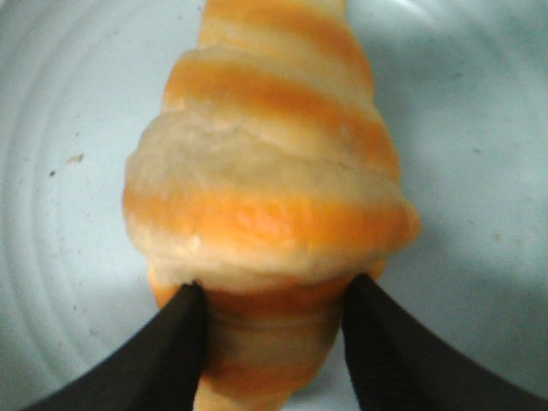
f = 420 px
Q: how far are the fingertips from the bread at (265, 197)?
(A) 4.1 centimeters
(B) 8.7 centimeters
A

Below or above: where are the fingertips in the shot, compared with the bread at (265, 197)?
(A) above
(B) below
B

